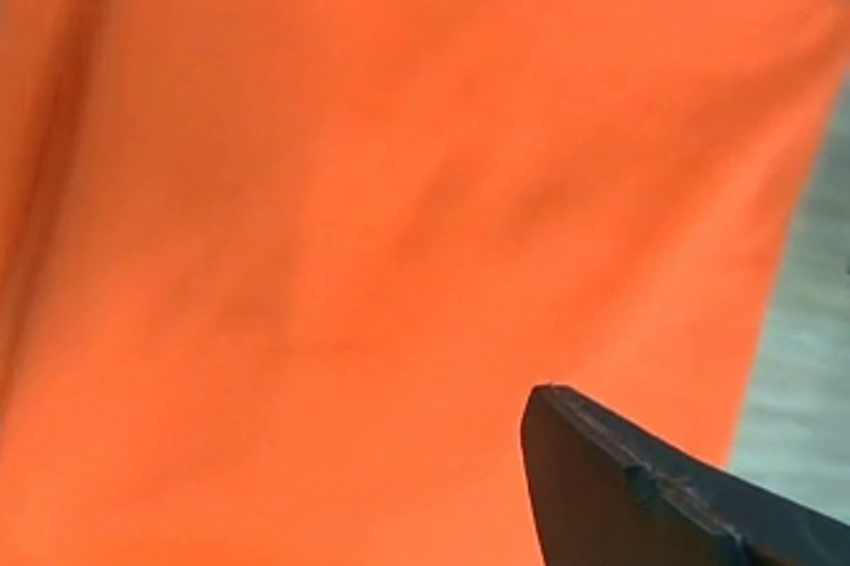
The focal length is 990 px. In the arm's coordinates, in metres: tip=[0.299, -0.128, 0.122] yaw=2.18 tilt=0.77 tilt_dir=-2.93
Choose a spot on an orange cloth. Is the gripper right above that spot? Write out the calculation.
Orange cloth: at (406, 134)
Where the gripper would land: (136, 294)
Error right in the picture ≈ 0.070 m
Error up in the picture ≈ 0.037 m
Picture right, in the arm's axes = (cos(yaw), sin(yaw)) = (cos(2.18), sin(2.18)) = (-0.572, 0.820)
Picture up, in the arm's axes = (-sin(yaw), cos(yaw)) = (-0.820, -0.572)
Move = error right * picture right + error up * picture up = 0.070 * (-0.572, 0.820) + 0.037 * (-0.820, -0.572) = (-0.070, 0.036) m
Goal = tip + move = (0.299, -0.128) + (-0.070, 0.036) = (0.229, -0.092) m
Distance to move = sqrt((-0.070)^2 + 0.036^2) = 0.079 m
Lined up (within 0.02 m)? 0.079 >= 0.02, so no
